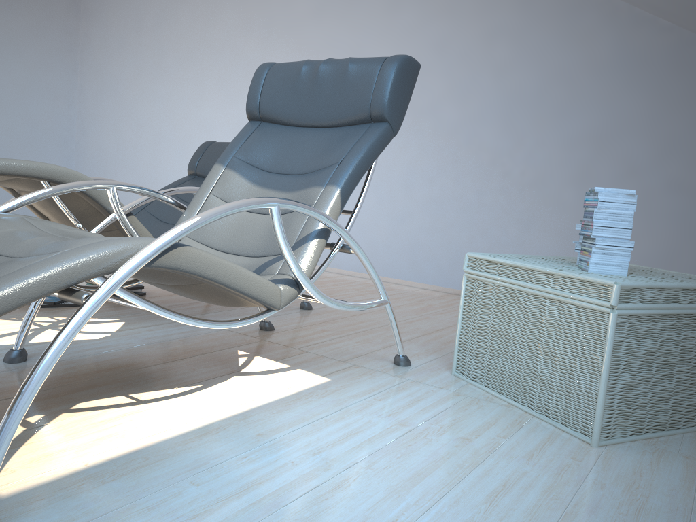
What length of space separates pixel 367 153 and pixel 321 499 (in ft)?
4.05

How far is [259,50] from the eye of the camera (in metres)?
5.71

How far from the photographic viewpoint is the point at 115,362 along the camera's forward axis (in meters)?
2.25

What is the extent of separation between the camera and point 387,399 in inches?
82.8

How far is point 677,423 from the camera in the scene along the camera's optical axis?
6.64 ft

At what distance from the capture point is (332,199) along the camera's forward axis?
6.80 feet

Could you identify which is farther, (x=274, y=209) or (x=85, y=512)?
(x=274, y=209)

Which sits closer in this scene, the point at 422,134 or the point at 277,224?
the point at 277,224

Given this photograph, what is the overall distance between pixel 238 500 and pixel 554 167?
11.8ft

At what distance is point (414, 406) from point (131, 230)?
1207 mm

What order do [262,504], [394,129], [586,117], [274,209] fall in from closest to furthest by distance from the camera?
[262,504]
[274,209]
[394,129]
[586,117]

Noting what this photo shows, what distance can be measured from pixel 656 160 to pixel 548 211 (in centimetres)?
75

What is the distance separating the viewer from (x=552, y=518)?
4.56ft

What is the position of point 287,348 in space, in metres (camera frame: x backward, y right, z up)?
(-2.67, -0.27, -0.39)

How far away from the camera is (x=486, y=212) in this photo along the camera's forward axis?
4.56m

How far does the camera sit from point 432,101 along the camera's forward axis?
476cm

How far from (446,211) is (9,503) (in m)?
3.89

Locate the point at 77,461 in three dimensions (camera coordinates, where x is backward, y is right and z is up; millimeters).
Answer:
(-1458, -655, -484)

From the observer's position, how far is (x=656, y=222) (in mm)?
3931

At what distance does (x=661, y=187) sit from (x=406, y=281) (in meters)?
1.98

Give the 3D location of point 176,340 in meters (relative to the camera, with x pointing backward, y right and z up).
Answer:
(-2.63, -0.75, -0.35)

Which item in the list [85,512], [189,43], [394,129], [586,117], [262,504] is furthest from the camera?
[189,43]
